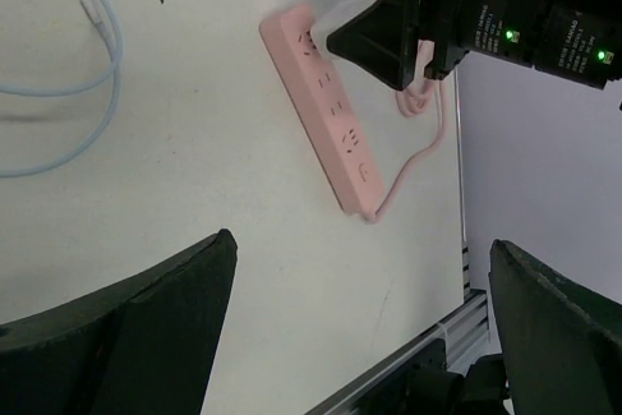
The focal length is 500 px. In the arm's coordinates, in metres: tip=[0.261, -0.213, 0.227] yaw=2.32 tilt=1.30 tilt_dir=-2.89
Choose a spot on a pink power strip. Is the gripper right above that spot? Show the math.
Pink power strip: at (311, 77)
Spot straight below the gripper: (13, 246)
Error right in the picture: about 0.195 m
Error up in the picture: about 0.148 m
Picture right, in the arm's axes = (cos(yaw), sin(yaw)) = (cos(2.32), sin(2.32)) = (-0.681, 0.732)
Picture up, in the arm's axes = (-sin(yaw), cos(yaw)) = (-0.732, -0.681)
Move = error right * picture right + error up * picture up = 0.195 * (-0.681, 0.732) + 0.148 * (-0.732, -0.681) = (-0.241, 0.042) m
New position = tip + move = (0.261, -0.213) + (-0.241, 0.042) = (0.020, -0.171) m
Distance to move = sqrt((-0.241)^2 + 0.042^2) = 0.245 m
Lined up (within 0.02 m)? 0.245 >= 0.02, so no
